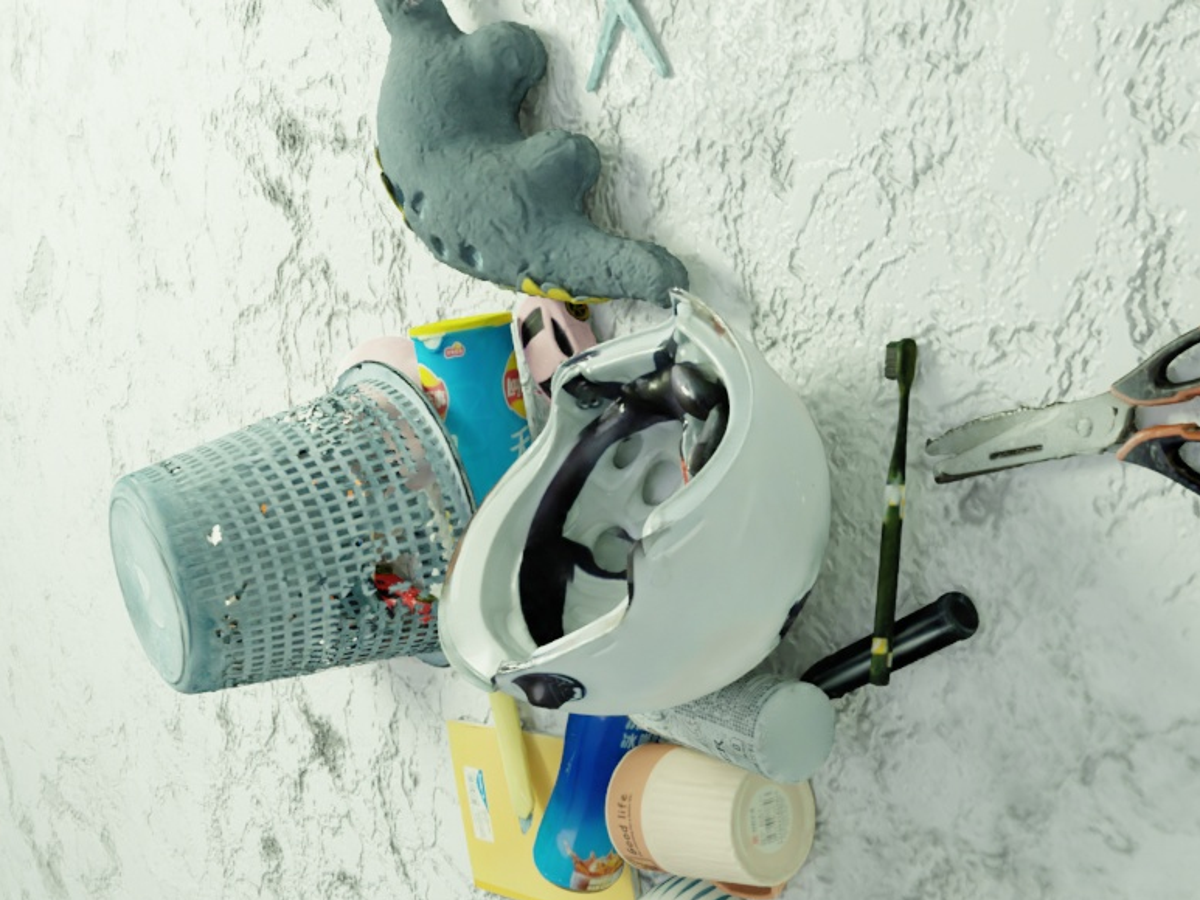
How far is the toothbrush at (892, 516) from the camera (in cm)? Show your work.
Edge pixels: (903, 338), (874, 685)
Real size across the line of sight ≈ 18.6 cm
Apparent size = √((903 - 874)² + (685 - 338)²) = 348 px
Focal length ≈ 1420 px
Depth = focal length · real size / apparent size = 1420 · 18.6 / 348 = 75.9 cm
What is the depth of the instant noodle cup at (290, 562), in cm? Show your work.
Edge pixels: (186, 542), (388, 543)
Real size across the line of sight ≈ 16.7 cm
Apparent size = √((388 - 186)² + (543 - 542)²) = 202 px
Depth = focal length · real size / apparent size = 1420 · 16.7 / 202 = 117.4 cm
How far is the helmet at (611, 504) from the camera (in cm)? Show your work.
Edge pixels: (703, 303), (492, 690)
Real size across the line of sight ≈ 24.9 cm
Apparent size = √((703 - 492)² + (690 - 303)²) = 441 px
Depth = focal length · real size / apparent size = 1420 · 24.9 / 441 = 80.2 cm
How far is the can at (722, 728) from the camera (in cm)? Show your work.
Edge pixels: (639, 714), (809, 778)
Real size across the line of sight ≈ 10.8 cm
Apparent size = √((809 - 639)² + (778 - 714)²) = 182 px
Depth = focal length · real size / apparent size = 1420 · 10.8 / 182 = 84.3 cm
